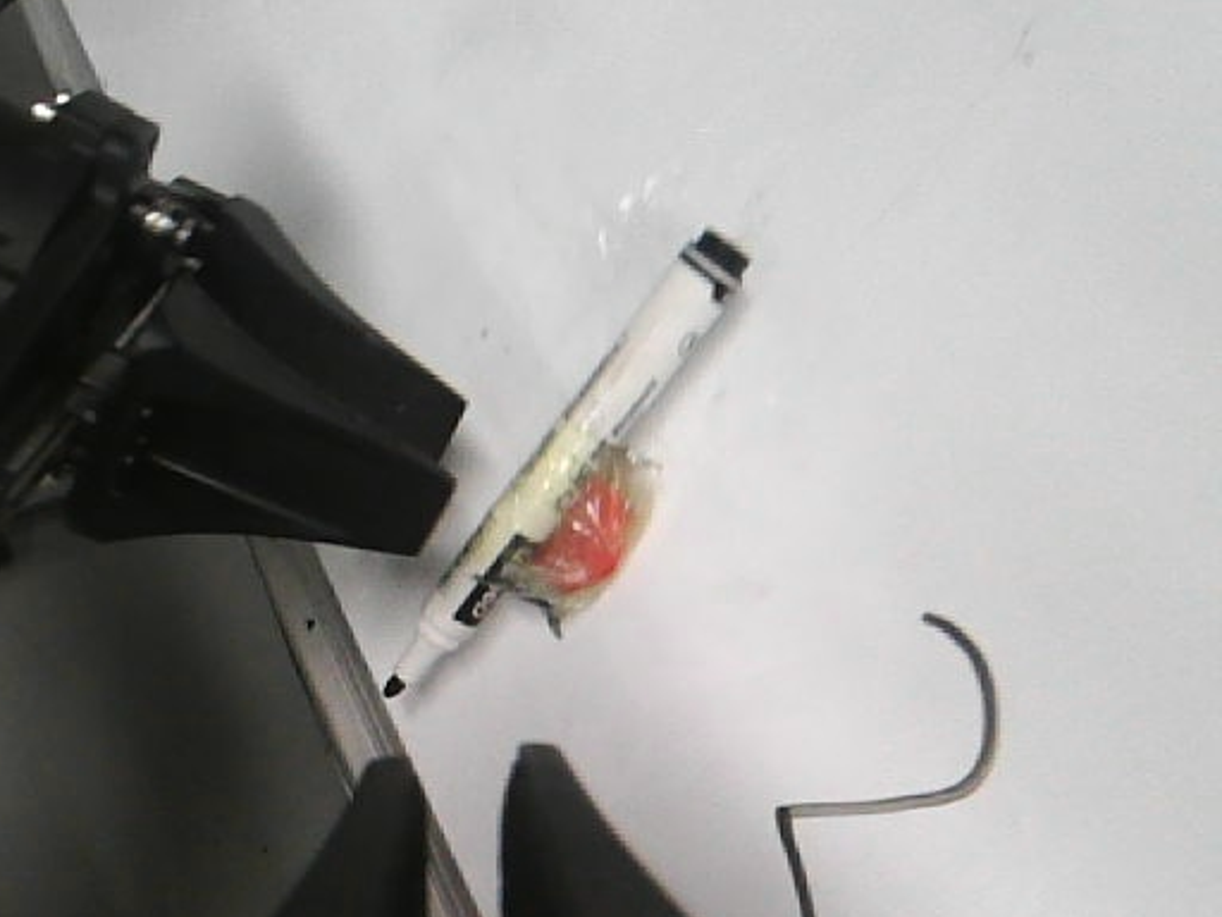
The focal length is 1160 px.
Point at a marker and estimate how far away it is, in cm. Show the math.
Pixel: (683, 306)
Opposite edges: (398, 693), (729, 246)
Span in the image = √((729 - 398)² + (693 - 246)²) = 556 px
True span ≈ 14.0 cm
Depth = focal length × true span / span in the image = 1160 × 14.0 / 556 = 29.2 cm
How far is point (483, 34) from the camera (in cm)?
34.7
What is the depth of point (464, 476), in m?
0.328
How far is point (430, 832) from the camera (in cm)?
31.6
